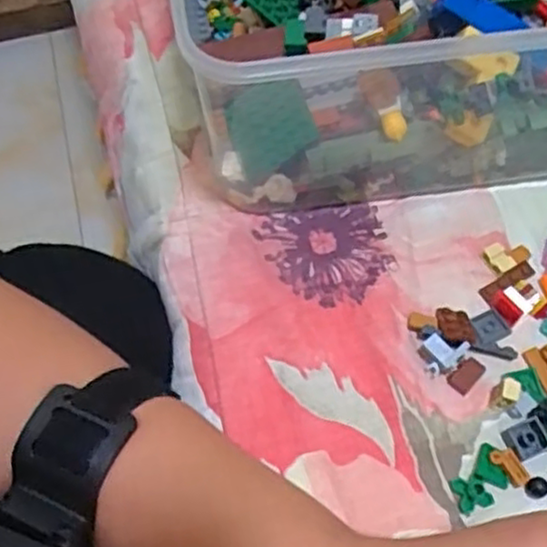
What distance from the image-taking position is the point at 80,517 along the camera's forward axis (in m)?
0.261

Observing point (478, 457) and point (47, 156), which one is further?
point (47, 156)

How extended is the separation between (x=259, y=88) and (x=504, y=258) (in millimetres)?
158

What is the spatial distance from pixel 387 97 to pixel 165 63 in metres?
0.150

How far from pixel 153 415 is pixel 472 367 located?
15.9 cm

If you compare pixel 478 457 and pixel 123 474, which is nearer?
pixel 123 474

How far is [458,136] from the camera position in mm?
367

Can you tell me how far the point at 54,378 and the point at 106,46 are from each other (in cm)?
27.5

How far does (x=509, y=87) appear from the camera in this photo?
1.120 feet

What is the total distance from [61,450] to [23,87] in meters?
0.965

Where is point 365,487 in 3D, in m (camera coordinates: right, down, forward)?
(0.042, 0.098, 0.323)

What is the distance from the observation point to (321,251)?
1.261 feet

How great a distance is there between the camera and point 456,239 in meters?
0.383

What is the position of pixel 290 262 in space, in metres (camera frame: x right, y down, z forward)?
(0.009, -0.006, 0.382)

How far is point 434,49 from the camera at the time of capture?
29.6 centimetres

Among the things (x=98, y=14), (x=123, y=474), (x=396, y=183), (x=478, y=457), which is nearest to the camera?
(x=123, y=474)

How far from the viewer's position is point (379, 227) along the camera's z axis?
390mm

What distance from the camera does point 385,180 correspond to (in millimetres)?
391

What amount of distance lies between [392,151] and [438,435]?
0.483 ft

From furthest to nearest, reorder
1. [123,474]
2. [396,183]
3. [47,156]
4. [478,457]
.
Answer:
[47,156] → [396,183] → [478,457] → [123,474]

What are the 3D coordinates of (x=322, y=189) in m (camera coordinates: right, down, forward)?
(0.027, -0.046, 0.392)

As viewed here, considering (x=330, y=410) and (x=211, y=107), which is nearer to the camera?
(x=330, y=410)

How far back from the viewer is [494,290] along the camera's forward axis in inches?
14.35
